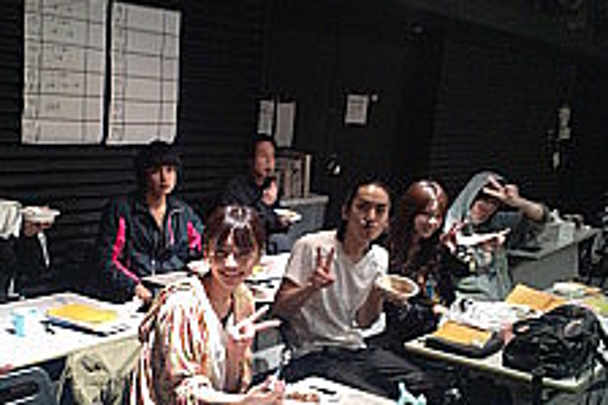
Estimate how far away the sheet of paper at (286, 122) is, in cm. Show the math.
Opposite edges: (286, 101), (283, 148)
Real size ≈ 34.6 cm
Apparent size = sqrt((286 - 283)^2 + (148 - 101)^2) = 47 px
Focal length ≈ 790 px
Distance = focal length * real size / apparent size = 790 * 34.6 / 47 = 581.6 cm
